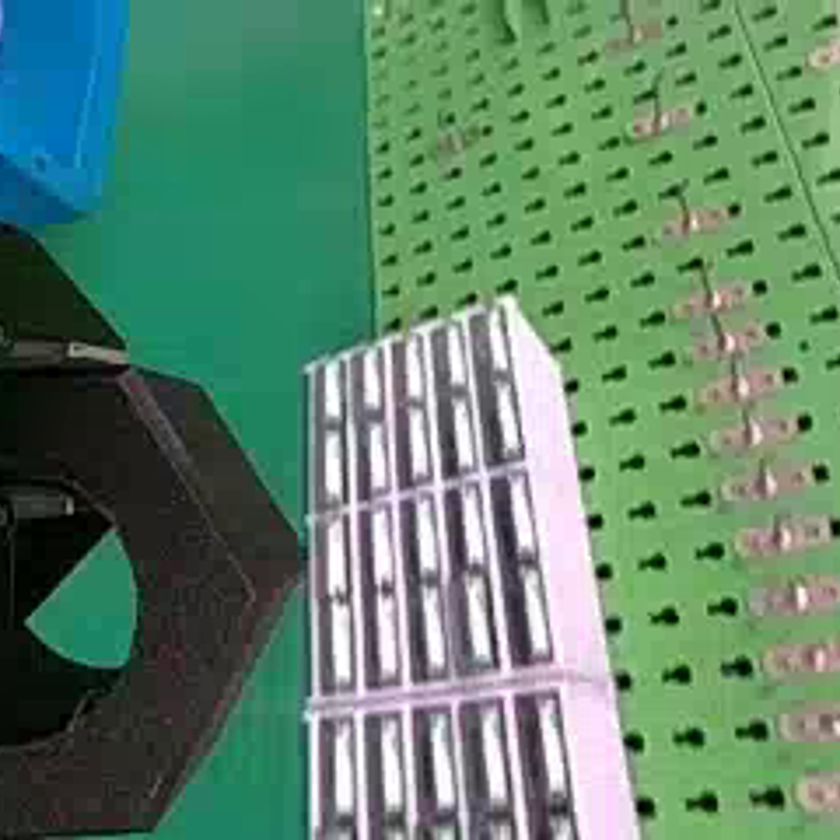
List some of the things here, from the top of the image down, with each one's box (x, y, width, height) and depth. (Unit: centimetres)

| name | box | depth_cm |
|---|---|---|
| metal pegboard hook | [626, 66, 70, 74] | 85.9 |
| metal pegboard hook | [438, 108, 45, 50] | 100.1 |
| metal pegboard hook | [752, 455, 32, 42] | 66.6 |
| metal pegboard hook | [770, 508, 28, 45] | 64.5 |

